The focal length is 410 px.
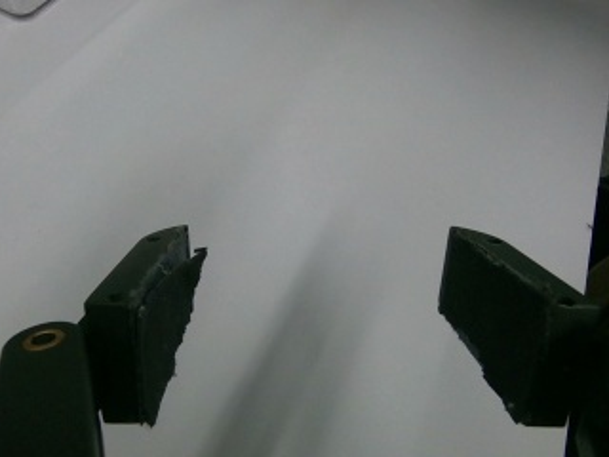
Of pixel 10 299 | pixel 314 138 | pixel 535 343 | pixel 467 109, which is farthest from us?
pixel 467 109

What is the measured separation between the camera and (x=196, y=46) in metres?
0.221

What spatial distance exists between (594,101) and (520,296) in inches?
9.14

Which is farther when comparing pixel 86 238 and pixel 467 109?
pixel 467 109

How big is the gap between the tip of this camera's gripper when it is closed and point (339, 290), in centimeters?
6.2

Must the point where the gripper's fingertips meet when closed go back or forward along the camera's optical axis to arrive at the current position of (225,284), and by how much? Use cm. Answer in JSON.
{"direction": "forward", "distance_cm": 5.1}

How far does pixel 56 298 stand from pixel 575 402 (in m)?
0.161

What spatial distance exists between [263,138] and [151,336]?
0.144 m

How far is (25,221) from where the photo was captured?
16.2cm

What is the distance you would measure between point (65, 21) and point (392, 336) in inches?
9.14

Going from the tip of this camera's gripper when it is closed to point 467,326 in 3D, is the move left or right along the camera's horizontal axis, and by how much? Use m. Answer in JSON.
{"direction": "right", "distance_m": 0.032}

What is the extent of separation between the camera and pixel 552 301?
70mm

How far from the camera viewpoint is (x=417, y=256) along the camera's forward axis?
184 millimetres

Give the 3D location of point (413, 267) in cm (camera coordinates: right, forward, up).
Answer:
(4.7, 18.1, -1.7)

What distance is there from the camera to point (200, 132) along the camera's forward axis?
196 millimetres

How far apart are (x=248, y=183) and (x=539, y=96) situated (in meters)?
0.180

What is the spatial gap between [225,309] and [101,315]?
9.6cm

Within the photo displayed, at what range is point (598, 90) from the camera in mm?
254

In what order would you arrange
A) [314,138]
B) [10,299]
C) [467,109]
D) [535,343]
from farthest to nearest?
[467,109]
[314,138]
[10,299]
[535,343]

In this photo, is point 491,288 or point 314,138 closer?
point 491,288

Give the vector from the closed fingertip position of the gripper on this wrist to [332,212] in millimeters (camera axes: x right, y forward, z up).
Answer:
(8, 74, 14)

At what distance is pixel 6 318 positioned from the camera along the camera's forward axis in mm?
144

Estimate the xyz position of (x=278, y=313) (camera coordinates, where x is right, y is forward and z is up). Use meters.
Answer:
(-0.010, 0.162, -0.033)

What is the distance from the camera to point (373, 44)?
0.243 m

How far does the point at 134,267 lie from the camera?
0.253 feet

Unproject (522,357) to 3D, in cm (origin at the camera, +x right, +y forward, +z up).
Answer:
(3.9, 7.6, -2.3)

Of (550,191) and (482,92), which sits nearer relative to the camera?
(550,191)
